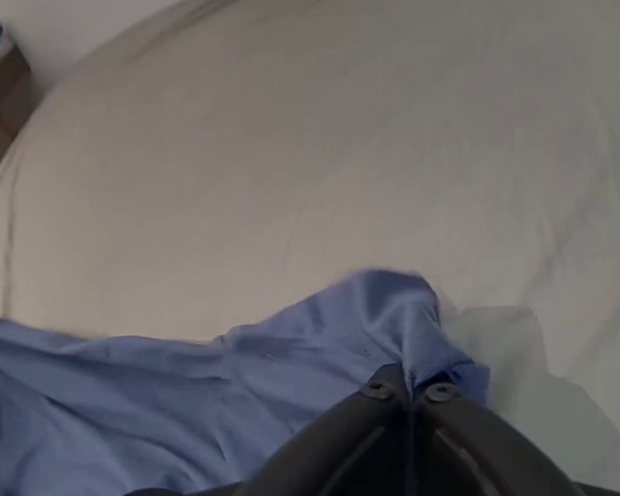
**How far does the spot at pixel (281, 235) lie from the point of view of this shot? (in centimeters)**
approximately 31.7 centimeters

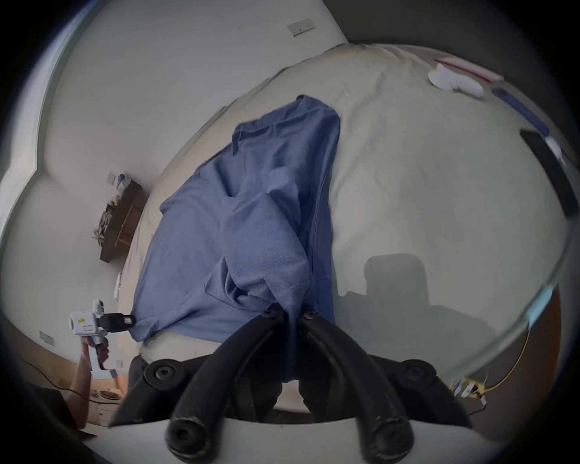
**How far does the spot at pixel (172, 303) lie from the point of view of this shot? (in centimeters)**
approximately 25.1 centimeters

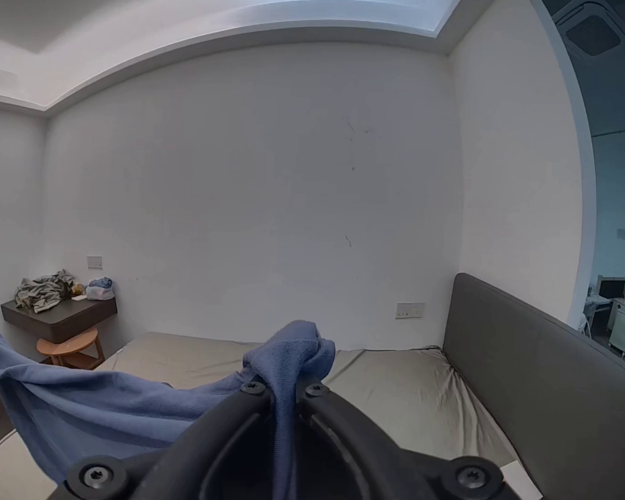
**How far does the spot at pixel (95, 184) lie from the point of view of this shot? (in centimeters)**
approximately 137.0 centimeters

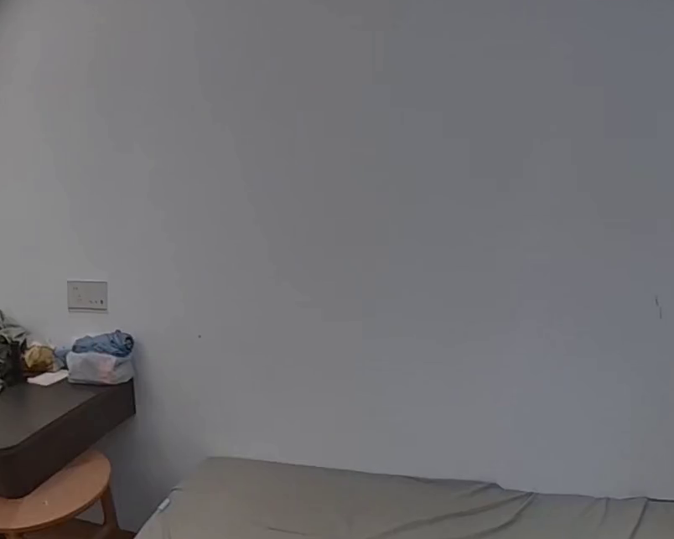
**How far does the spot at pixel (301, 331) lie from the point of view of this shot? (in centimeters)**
approximately 139.5 centimeters

